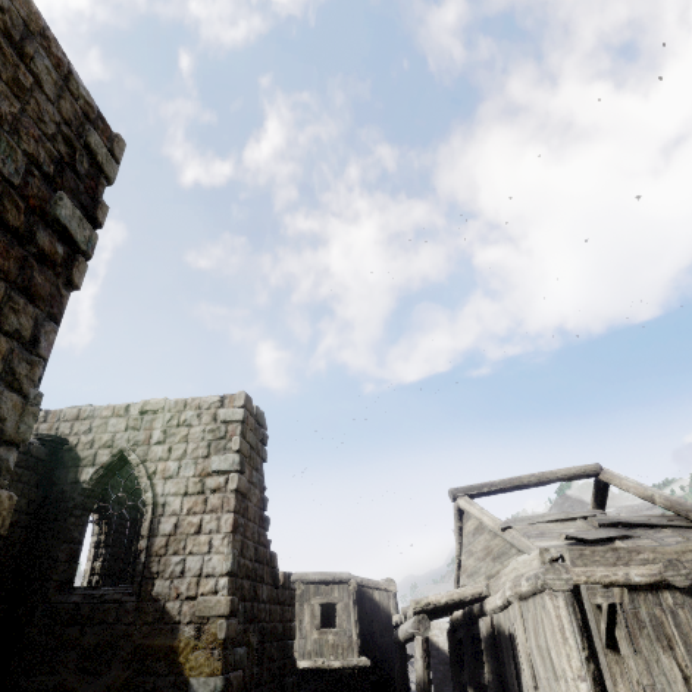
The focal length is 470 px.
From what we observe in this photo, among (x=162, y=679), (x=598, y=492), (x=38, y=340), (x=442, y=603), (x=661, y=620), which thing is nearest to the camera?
(x=38, y=340)

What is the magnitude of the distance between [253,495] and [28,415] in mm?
8387

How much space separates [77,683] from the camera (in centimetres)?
914

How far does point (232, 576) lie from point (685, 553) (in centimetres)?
983

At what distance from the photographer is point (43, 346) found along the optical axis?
4248 mm

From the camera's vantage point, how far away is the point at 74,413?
12128 millimetres

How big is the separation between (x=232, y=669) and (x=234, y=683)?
0.24 meters

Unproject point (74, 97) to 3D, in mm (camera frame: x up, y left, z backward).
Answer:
(2795, 3065, -4970)

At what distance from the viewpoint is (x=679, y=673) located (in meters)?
9.60

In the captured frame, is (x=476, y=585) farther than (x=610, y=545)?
Yes

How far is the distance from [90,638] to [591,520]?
11811 mm

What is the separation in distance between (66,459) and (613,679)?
12.1 metres

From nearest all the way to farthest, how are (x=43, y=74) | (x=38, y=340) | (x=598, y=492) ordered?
(x=38, y=340) < (x=43, y=74) < (x=598, y=492)

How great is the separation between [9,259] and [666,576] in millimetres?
12986

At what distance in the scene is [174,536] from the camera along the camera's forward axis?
10.3 metres

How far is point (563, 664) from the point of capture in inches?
390

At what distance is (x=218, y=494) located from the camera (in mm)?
10604

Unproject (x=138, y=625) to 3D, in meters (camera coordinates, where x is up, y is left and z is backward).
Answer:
(-5.66, 4.25, -9.52)

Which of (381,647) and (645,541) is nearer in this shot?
(645,541)

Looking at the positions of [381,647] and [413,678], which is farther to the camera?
[413,678]

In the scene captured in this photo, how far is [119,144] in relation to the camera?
578cm

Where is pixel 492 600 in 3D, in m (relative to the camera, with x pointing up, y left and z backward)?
(-7.08, -4.04, -13.78)

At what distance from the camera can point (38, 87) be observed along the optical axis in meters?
4.41
